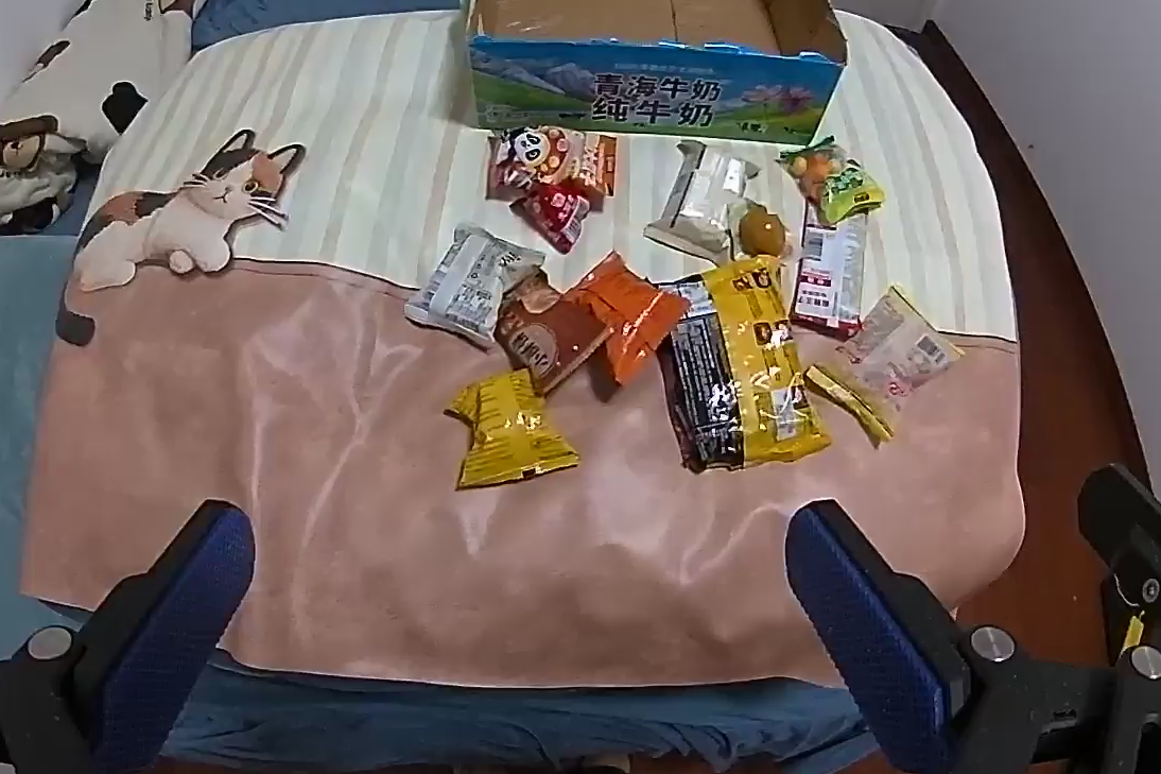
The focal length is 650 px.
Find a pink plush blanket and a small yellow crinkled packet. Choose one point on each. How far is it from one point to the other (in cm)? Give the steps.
Pink plush blanket: pixel (323, 443), depth: about 45.9 cm
Small yellow crinkled packet: pixel (514, 432), depth: about 44.7 cm
Gap in the image plane: about 14.2 cm
Depth gap = 45.9 - 44.7 = 1.2 cm
Straight-line distance = sqrt(gap in the image plane^2 + depth gap^2) = sqrt(14.2^2 + 1.2^2) = 14.3 cm
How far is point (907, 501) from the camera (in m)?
0.426
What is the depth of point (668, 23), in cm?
66.3
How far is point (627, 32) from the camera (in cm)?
65.4
